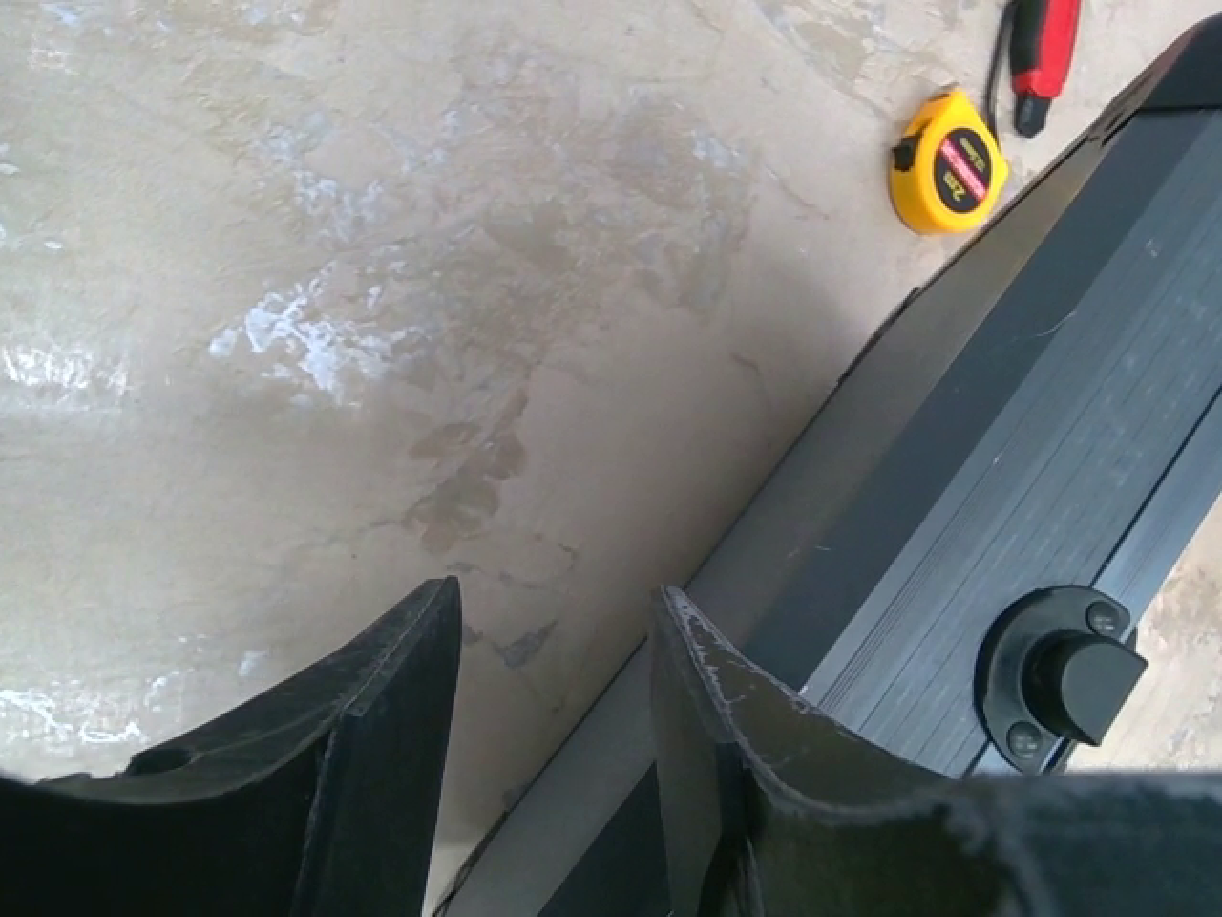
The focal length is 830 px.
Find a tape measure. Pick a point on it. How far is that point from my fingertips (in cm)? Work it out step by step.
Where the fingertips would meet: pixel (552, 598), depth ≈ 14.8 cm
Tape measure: pixel (946, 170), depth ≈ 39.3 cm
Ahead = object depth - fingertip depth = 39.3 - 14.8 = 24.5 cm
Right of the fingertips ≈ 17.6 cm
Down from the fingertips ≈ -16.4 cm
Straight-line distance = √(ahead² + right² + down²) = √(24.5² + 17.6² + (-16.4)²) = 34.3 cm
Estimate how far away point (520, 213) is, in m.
0.327
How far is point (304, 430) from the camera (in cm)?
30.3
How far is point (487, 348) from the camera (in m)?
0.329
